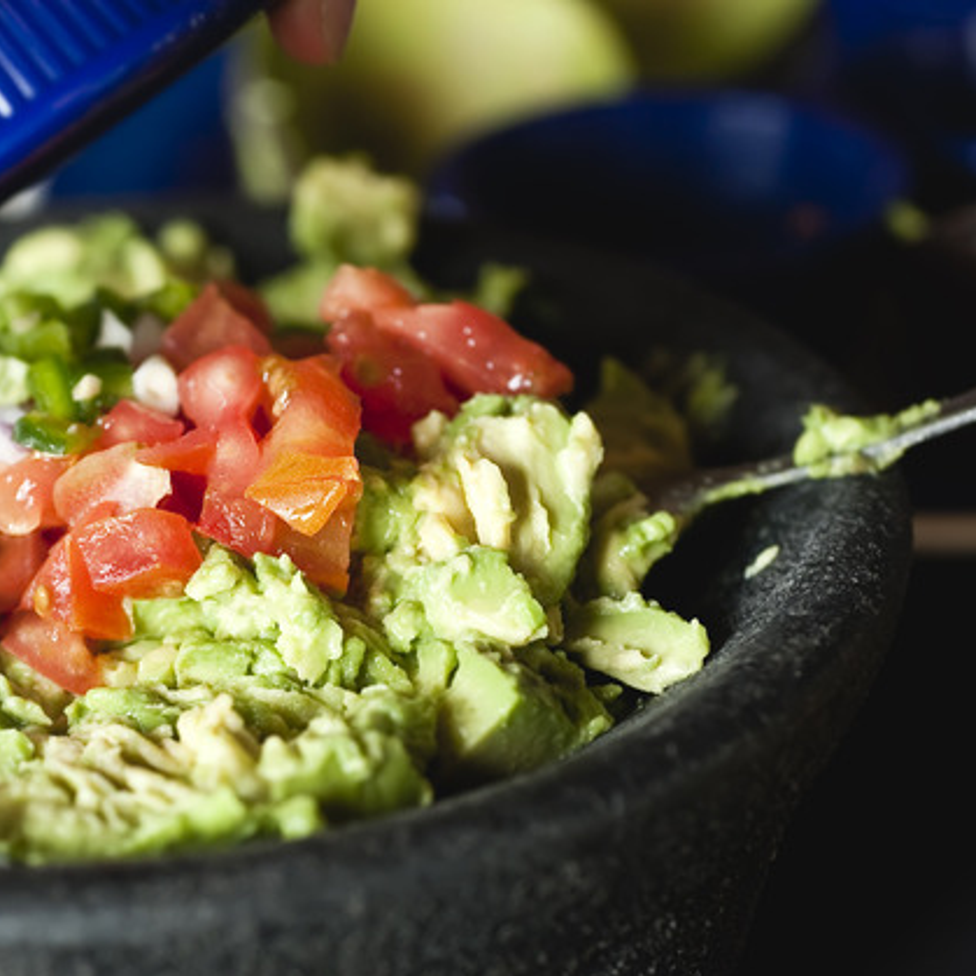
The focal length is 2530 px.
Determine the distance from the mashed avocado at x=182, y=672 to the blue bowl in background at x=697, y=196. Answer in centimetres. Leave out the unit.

22.3

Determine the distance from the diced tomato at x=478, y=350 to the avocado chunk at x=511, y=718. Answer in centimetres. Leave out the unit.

6.7

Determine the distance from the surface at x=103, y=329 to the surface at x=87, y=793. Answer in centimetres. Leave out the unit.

9.5

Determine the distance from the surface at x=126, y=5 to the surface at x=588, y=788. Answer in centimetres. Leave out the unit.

10.0

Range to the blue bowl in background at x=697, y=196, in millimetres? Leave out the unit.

488

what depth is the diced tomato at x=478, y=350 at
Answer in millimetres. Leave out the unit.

341

